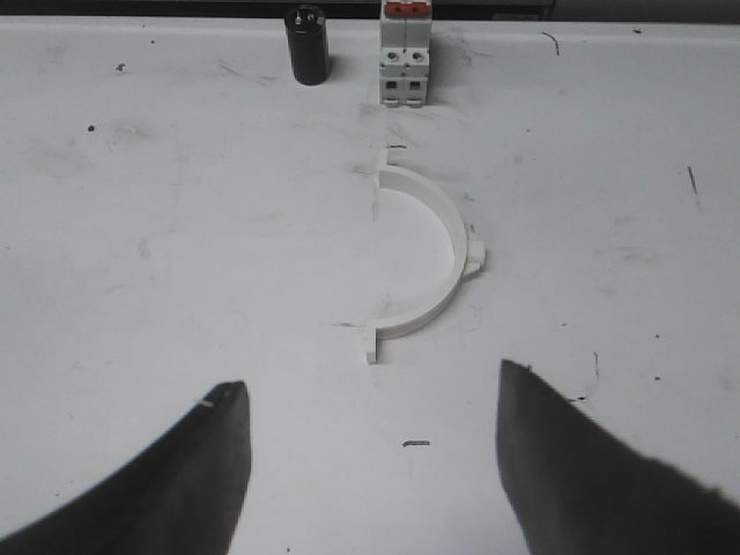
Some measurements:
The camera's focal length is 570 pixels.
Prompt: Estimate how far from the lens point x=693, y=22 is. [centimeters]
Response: 48.5

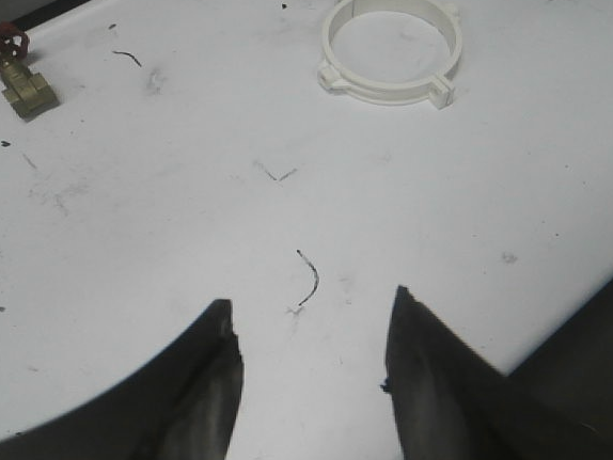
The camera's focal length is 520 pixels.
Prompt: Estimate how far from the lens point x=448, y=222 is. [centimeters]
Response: 38.3

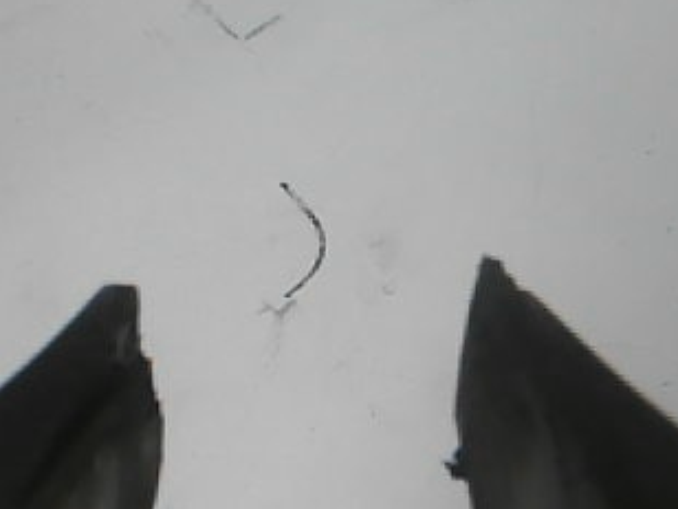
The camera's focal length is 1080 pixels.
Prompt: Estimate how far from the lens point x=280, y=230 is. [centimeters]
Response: 37.0

